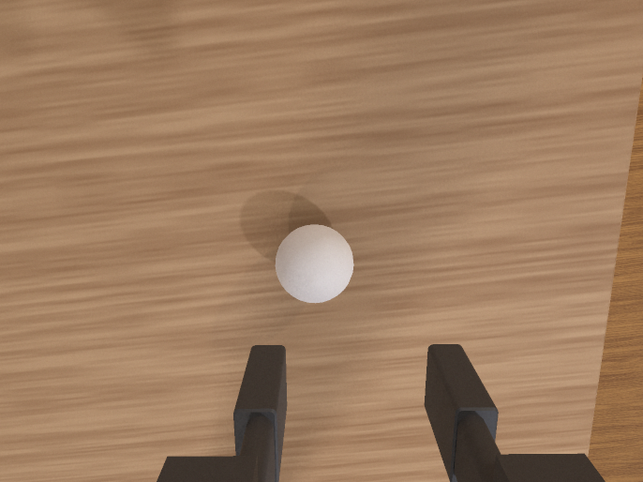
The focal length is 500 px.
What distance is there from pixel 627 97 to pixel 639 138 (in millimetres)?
984

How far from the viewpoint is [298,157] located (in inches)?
9.87

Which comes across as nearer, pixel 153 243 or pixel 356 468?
pixel 153 243

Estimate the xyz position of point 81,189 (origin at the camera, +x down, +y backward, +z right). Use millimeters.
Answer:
(-26, -258, -124)

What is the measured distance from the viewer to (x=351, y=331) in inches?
11.60

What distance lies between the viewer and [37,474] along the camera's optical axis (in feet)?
1.130

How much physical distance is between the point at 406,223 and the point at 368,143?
0.048 meters

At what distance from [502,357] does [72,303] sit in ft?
0.842

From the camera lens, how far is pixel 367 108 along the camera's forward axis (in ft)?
0.789

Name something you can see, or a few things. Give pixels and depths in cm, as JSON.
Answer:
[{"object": "ball", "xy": [314, 263], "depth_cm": 23.3}]

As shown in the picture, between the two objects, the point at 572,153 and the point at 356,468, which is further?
the point at 356,468

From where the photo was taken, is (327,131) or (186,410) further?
(186,410)

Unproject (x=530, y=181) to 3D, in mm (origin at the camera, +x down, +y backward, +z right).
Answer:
(-31, -256, 108)

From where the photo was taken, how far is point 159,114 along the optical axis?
0.795 ft

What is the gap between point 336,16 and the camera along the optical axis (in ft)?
0.734

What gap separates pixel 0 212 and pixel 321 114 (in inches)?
6.97

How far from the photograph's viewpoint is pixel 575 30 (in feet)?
0.741

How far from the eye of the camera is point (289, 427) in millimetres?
326
